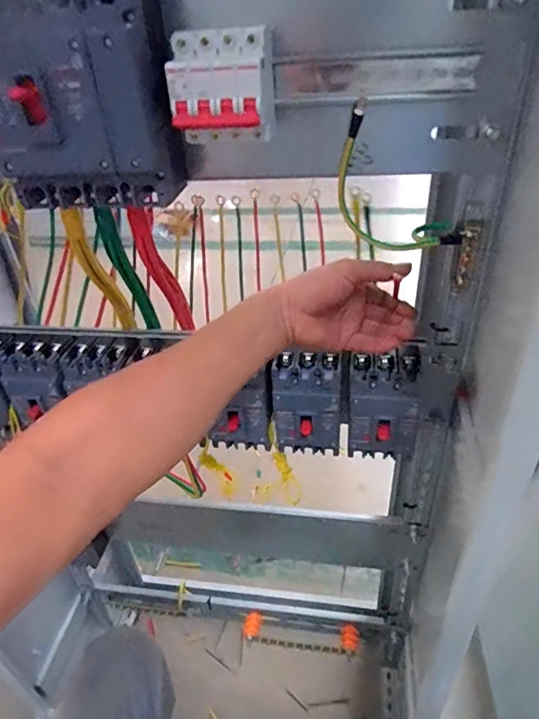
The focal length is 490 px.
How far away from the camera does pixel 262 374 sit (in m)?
0.536

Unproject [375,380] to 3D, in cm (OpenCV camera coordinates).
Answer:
(11.4, 2.3, 52.1)

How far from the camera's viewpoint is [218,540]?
1.376 m

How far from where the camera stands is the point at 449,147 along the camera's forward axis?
1.398ft

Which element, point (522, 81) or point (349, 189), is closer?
point (522, 81)

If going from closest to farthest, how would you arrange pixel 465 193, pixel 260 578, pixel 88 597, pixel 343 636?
pixel 465 193
pixel 343 636
pixel 88 597
pixel 260 578

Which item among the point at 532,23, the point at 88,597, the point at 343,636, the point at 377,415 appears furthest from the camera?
the point at 88,597

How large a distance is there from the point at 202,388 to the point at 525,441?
0.907 m

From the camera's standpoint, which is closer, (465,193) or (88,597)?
(465,193)

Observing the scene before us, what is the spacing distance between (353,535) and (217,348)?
1.050m

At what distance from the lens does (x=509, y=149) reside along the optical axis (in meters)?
0.421

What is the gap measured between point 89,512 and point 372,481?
4.390 feet

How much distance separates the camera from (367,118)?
0.416 metres

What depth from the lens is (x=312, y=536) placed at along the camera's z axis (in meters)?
1.339

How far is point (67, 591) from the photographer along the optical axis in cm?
101.6

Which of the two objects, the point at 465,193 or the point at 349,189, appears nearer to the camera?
the point at 465,193

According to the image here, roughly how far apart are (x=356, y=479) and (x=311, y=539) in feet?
0.961

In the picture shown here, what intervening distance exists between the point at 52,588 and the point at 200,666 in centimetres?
41.3

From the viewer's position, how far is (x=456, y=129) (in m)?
0.417

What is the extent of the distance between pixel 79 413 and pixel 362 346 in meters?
0.273

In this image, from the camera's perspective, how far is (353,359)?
0.532 m

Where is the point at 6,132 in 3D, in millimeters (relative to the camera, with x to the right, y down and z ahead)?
(-214, -185, 395)

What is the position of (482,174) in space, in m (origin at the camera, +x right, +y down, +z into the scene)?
(0.189, -0.165, 0.432)
